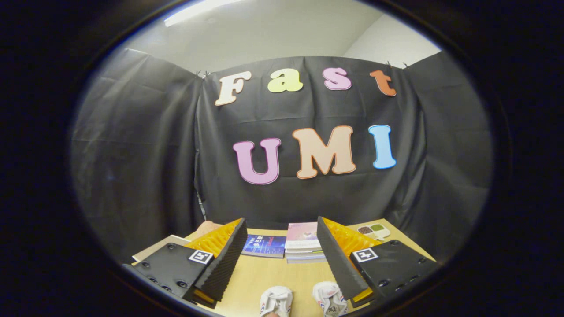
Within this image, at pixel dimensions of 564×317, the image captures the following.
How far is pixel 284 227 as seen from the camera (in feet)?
2.839

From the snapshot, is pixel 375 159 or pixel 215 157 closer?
pixel 375 159

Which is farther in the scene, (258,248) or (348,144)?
(348,144)

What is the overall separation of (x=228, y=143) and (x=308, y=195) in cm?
63.4

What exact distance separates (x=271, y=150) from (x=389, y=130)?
823 mm

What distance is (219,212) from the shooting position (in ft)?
2.910

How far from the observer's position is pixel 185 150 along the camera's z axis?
0.825 m

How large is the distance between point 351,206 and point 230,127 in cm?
98.4

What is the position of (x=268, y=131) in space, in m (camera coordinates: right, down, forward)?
(-0.106, -0.231, 0.865)

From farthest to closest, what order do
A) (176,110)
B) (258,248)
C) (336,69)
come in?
(336,69) > (176,110) > (258,248)

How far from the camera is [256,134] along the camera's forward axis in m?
0.873

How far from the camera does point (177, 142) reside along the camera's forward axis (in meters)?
0.762

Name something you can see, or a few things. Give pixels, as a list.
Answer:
- pale wooden table (264, 277)

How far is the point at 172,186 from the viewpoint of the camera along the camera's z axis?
72.9cm

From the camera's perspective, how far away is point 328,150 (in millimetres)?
828

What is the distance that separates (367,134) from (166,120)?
1296 mm

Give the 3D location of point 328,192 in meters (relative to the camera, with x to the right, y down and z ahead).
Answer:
(0.261, 0.198, 0.832)

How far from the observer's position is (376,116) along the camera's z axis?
0.792 metres
